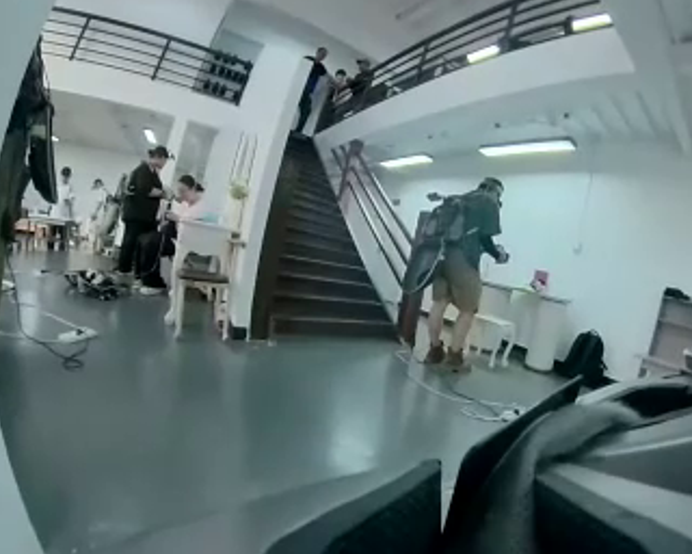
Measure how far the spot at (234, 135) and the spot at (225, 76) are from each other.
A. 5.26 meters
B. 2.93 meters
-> B
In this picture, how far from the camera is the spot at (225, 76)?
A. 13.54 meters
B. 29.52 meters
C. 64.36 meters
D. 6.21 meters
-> D
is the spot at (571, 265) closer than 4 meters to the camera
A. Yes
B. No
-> A
